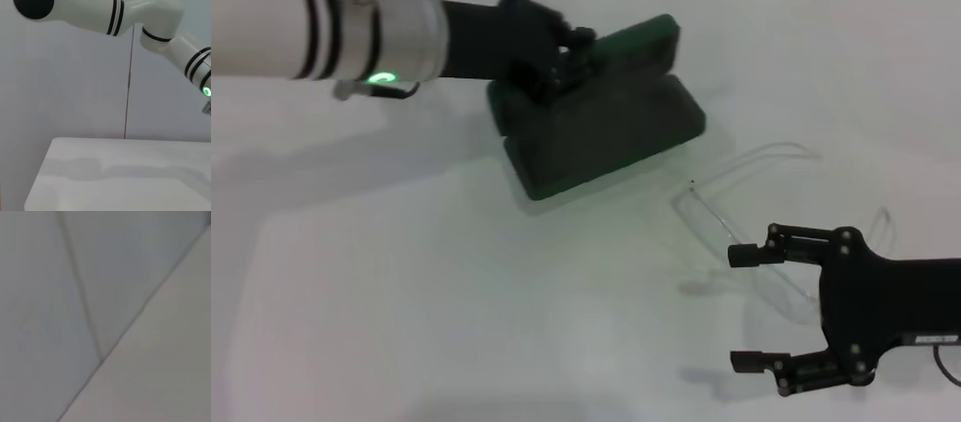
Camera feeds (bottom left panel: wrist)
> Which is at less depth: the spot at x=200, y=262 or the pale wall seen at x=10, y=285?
pale wall seen at x=10, y=285
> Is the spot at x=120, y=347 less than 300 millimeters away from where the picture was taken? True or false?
False
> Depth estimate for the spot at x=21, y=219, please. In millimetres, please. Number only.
390
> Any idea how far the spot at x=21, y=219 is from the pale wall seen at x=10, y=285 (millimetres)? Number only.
54
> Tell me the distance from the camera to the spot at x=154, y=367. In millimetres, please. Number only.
493
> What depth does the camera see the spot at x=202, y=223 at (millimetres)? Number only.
740
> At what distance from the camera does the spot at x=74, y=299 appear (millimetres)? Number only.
460
